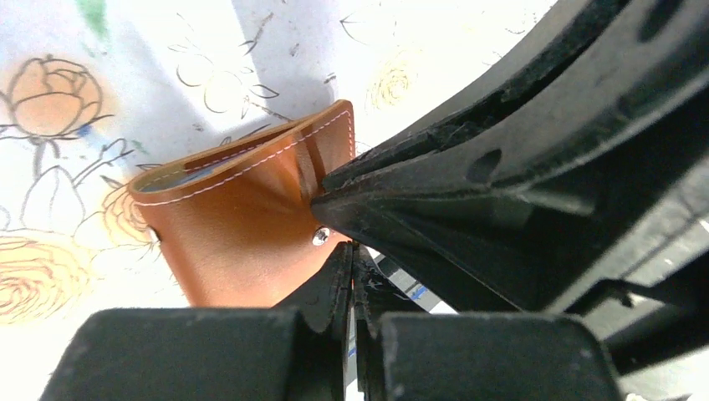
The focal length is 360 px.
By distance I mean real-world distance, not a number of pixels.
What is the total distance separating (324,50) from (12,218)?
0.322ft

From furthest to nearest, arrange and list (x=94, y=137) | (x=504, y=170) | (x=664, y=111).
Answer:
(x=94, y=137), (x=504, y=170), (x=664, y=111)

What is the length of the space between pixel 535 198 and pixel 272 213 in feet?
0.277

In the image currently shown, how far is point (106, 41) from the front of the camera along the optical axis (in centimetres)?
8.1

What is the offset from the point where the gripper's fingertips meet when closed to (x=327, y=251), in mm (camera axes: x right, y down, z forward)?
(-10, 1, 4)

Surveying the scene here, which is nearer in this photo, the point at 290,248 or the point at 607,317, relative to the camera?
the point at 607,317

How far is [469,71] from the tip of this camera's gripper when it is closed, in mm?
109

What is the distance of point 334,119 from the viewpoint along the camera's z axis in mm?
127

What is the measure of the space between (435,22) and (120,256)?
0.472ft

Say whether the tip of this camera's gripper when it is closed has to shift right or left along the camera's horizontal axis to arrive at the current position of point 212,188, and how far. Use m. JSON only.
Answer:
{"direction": "left", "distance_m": 0.039}

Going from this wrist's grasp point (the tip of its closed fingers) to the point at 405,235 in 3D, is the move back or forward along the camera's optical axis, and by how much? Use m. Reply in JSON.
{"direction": "back", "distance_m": 0.037}

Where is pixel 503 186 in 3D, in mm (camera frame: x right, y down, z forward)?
(26, -3, 62)

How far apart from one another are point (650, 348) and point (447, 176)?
50 millimetres

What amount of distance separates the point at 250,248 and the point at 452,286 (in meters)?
0.068

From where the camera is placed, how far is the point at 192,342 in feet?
0.106

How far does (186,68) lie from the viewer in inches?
3.74

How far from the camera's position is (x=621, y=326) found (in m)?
0.068

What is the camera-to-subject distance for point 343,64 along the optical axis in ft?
0.420

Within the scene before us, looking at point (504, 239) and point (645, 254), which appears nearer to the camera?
point (645, 254)

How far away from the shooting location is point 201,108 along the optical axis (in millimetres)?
104

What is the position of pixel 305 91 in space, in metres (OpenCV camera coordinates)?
(-0.018, -0.039, 0.124)

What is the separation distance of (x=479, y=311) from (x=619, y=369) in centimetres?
3.8

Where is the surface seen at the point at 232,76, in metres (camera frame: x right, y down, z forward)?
(-0.036, -0.037, 0.104)

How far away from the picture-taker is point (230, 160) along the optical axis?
0.112m

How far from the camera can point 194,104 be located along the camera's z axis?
0.334 feet

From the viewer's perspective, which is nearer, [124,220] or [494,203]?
[494,203]

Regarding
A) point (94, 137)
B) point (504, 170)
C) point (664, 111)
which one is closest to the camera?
point (664, 111)
